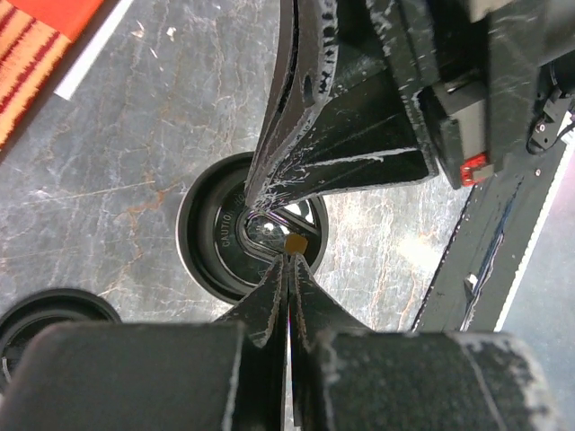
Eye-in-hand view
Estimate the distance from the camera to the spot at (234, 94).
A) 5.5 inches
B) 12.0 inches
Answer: B
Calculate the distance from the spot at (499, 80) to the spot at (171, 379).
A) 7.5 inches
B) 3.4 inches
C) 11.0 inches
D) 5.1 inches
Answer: B
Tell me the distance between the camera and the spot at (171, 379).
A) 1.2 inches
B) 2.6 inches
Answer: A
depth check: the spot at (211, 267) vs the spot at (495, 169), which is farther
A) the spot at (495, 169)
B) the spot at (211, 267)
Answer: B
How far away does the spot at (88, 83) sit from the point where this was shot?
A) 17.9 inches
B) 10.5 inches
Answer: B
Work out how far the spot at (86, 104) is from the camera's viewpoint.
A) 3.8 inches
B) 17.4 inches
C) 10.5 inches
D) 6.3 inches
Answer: C
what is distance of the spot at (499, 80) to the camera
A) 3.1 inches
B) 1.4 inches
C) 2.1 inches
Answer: A
